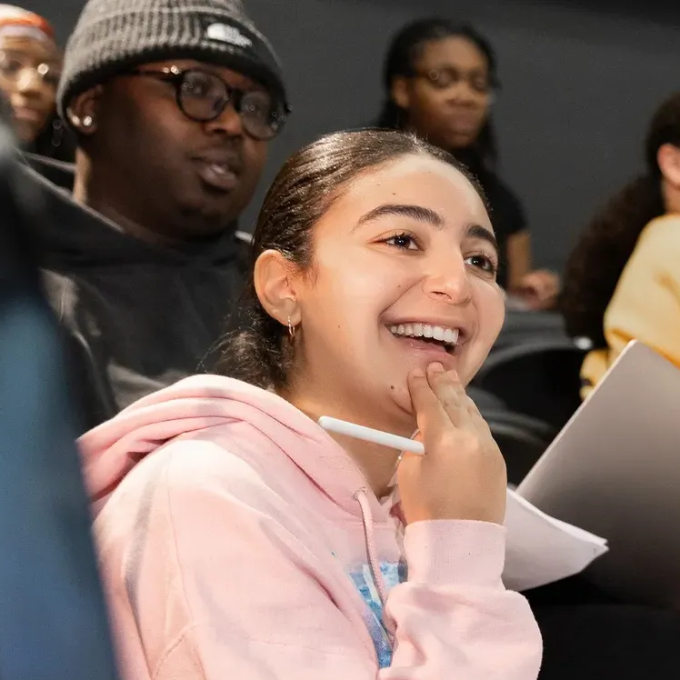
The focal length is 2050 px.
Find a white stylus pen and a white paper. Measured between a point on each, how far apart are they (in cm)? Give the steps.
White stylus pen: at (372, 435), depth ≈ 143.0 cm
White paper: at (543, 546), depth ≈ 165.1 cm
Difference in the image plane ≈ 16.2 cm
Depth difference = 165.1 − 143.0 = 22.1 cm
Straight-line distance = √(difference in the image plane² + depth difference²) = √(16.2² + 22.1²) = 27.4 cm
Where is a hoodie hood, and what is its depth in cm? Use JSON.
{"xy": [205, 416], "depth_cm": 145.4}
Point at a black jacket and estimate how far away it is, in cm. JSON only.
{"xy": [129, 298], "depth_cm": 201.5}
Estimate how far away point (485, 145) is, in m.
2.705
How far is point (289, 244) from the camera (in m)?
1.588
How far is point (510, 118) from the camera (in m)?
2.744
